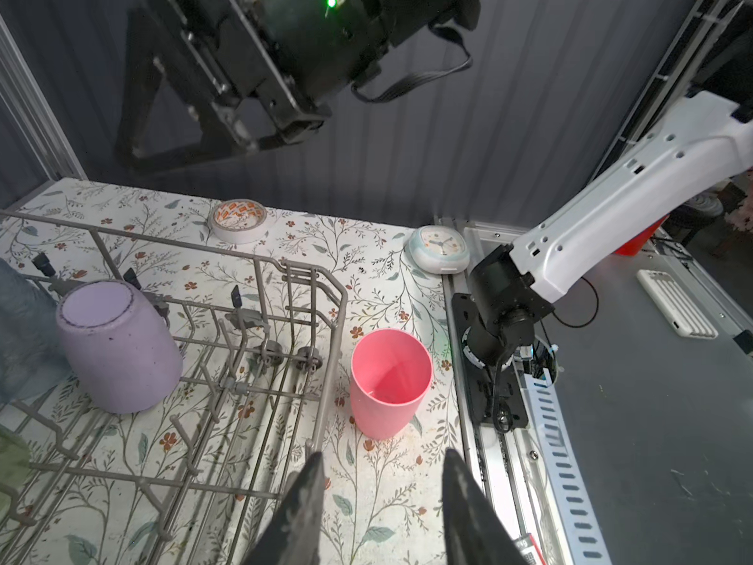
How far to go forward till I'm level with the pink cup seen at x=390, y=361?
Roughly 22.8 cm ahead of the tips.
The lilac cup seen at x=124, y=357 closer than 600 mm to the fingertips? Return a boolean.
true
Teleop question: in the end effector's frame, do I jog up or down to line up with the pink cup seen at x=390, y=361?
In the gripper's frame, pointing straight at the pink cup seen at x=390, y=361 requires the gripper to move down.
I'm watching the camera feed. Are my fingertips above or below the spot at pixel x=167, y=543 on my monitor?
The fingertips appear above the spot at pixel x=167, y=543 in the photo.
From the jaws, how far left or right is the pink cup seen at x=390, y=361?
Something like 1.2 cm right.
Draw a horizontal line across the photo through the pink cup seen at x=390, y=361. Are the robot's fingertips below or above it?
In the photo, the robot's fingertips are below the pink cup seen at x=390, y=361.
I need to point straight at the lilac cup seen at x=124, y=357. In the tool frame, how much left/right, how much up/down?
The gripper should go 20.8 cm left and 7.8 cm down.
